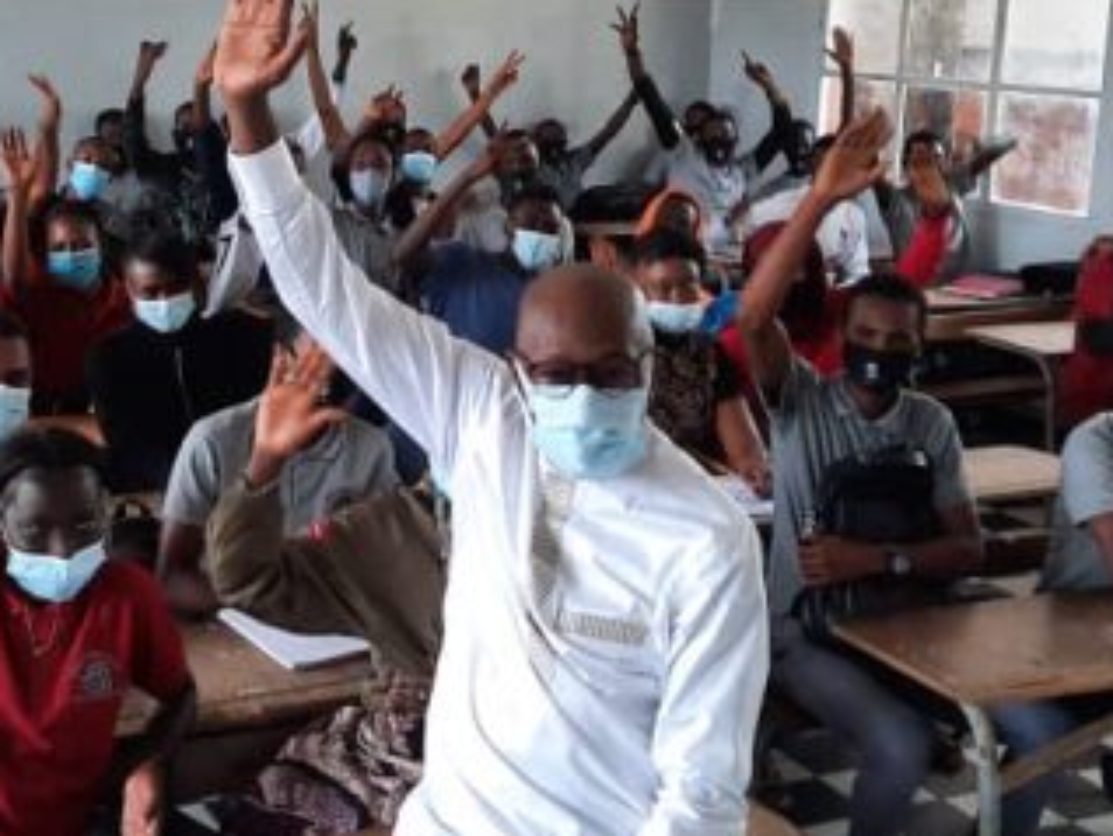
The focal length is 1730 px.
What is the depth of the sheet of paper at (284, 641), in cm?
293.0
